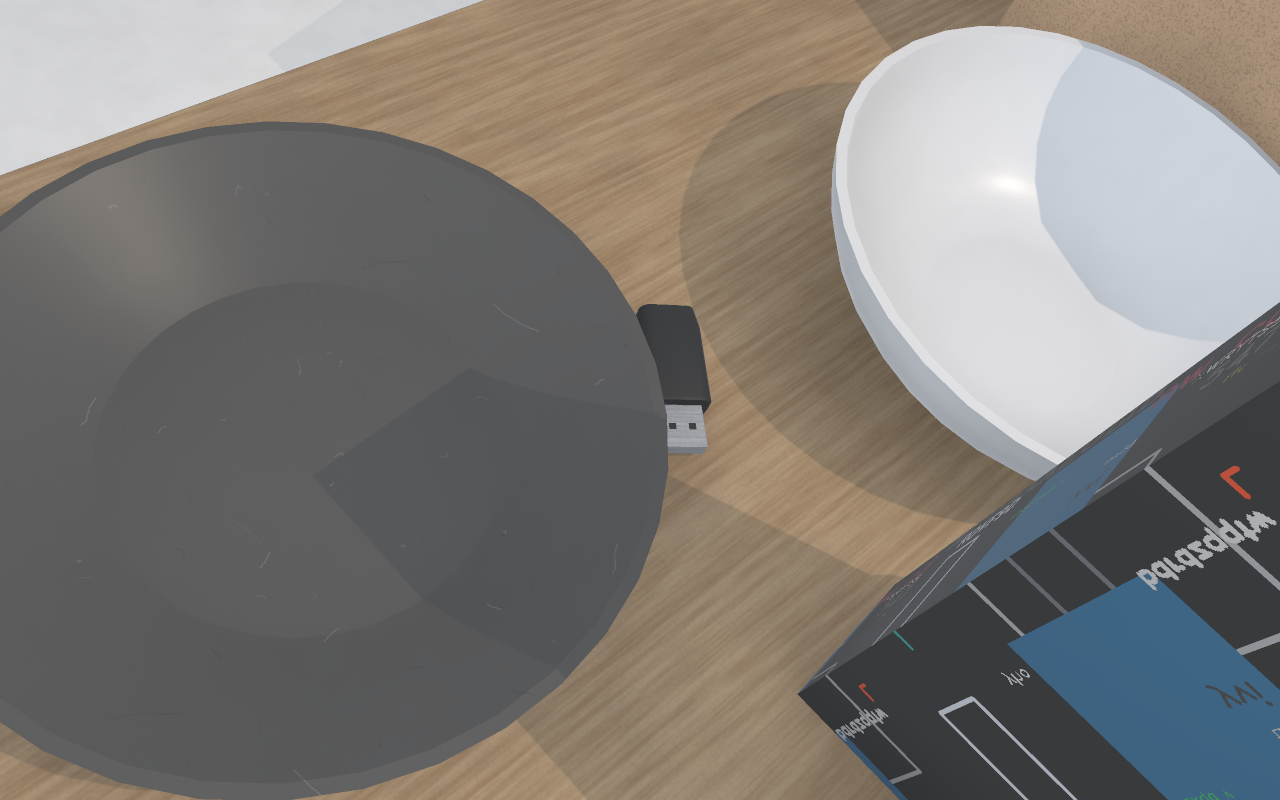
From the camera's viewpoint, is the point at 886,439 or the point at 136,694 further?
the point at 886,439

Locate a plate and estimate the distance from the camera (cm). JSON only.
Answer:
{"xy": [306, 460], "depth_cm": 23.9}

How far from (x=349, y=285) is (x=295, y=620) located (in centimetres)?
8.7

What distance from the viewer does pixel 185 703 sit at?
0.199 metres

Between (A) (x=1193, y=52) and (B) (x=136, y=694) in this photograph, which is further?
(A) (x=1193, y=52)

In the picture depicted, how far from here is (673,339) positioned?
272 mm

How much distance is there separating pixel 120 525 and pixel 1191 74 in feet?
1.086

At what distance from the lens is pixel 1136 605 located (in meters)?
0.152

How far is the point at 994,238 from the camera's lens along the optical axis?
328mm

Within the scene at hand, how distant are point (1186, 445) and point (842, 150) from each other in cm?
15.7

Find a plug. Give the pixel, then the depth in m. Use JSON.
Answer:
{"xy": [679, 373], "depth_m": 0.267}

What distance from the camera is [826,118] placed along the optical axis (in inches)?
13.48

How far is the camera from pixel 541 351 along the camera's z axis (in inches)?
10.22

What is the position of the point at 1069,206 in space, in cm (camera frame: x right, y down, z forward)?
(13.9, -6.3, 33.5)

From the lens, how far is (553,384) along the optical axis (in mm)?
256

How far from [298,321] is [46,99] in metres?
0.957

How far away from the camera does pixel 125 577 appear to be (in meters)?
0.216

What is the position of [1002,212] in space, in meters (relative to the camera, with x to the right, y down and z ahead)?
(0.117, -0.060, 0.333)
